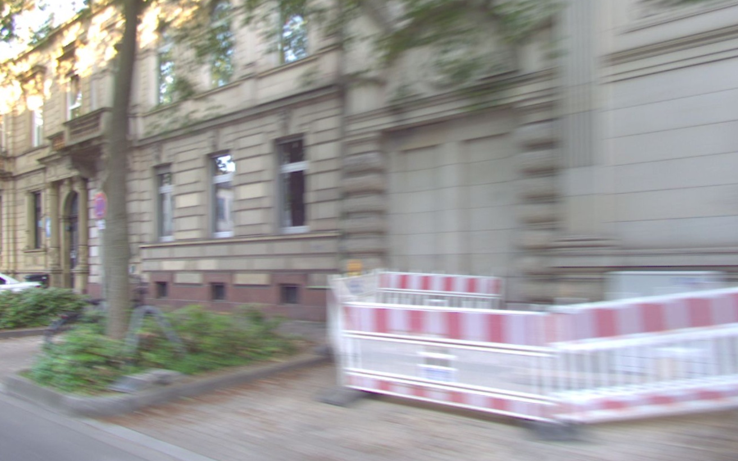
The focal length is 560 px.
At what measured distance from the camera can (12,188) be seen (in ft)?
71.6

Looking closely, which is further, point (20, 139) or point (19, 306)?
point (20, 139)

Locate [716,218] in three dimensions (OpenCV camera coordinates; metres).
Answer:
(4.56, -0.15, 7.94)

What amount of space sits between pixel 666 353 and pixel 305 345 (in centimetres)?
502

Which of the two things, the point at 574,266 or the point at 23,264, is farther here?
the point at 23,264

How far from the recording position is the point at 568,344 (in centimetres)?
482

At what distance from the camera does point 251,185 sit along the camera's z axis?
13230 mm

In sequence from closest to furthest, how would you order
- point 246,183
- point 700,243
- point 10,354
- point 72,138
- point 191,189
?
point 700,243 → point 10,354 → point 246,183 → point 191,189 → point 72,138

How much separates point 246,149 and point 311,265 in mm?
3484

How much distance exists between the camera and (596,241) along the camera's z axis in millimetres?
8533

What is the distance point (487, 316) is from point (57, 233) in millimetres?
18646

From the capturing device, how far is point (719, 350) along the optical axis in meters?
4.98

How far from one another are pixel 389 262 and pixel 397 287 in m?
1.01

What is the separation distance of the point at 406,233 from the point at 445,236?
0.85m

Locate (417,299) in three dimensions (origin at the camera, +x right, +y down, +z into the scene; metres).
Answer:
(0.88, 1.25, 10.55)

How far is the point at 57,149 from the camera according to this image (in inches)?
738

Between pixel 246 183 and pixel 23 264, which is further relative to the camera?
pixel 23 264

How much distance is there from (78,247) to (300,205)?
7.54 meters

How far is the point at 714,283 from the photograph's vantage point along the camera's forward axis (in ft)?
24.1

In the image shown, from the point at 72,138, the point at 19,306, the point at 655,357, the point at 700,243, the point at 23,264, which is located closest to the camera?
the point at 655,357

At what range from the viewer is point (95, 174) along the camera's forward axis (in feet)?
56.9

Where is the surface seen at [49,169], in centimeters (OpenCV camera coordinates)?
(-1140, -216, 1912)

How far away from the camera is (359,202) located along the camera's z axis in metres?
11.2
